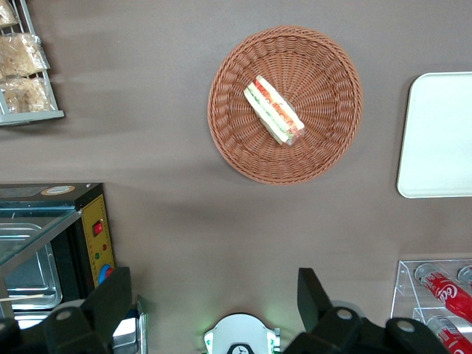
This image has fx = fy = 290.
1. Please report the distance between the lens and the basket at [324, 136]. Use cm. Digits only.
59.6
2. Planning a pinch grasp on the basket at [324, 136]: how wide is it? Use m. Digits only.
0.293
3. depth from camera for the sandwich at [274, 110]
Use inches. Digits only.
20.0
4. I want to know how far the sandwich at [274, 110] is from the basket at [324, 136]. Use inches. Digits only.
5.8
